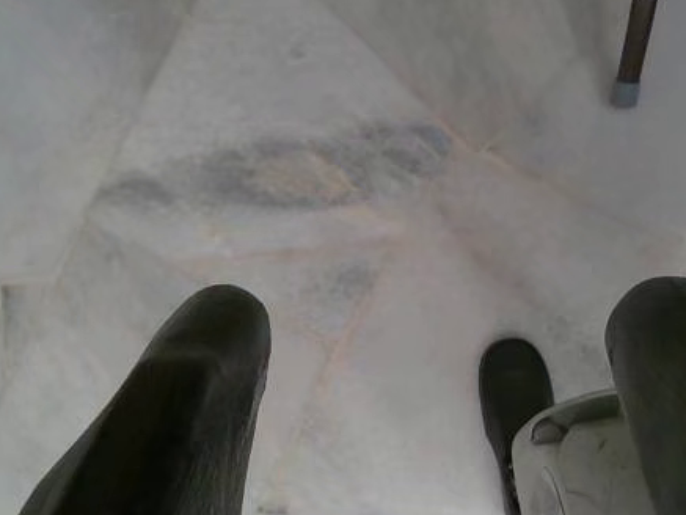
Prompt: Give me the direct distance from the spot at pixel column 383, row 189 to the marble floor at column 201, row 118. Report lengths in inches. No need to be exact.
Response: ~8 inches

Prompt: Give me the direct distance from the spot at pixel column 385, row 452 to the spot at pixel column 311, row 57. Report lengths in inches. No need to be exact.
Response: ~16 inches

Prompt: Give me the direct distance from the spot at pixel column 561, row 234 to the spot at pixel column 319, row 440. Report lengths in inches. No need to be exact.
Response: ~12 inches

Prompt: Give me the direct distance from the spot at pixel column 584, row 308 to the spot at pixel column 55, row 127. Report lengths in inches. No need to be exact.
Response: ~22 inches

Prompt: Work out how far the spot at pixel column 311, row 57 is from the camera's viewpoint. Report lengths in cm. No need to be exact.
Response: ~66 centimetres

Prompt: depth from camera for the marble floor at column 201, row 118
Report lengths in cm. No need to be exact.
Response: ~67 centimetres

